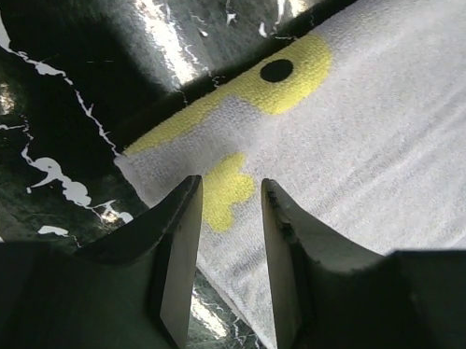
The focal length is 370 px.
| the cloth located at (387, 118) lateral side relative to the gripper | Right. |
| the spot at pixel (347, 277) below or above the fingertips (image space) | Below. |
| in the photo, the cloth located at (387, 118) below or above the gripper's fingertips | Above. |
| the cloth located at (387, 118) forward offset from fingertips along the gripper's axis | 6 cm. |
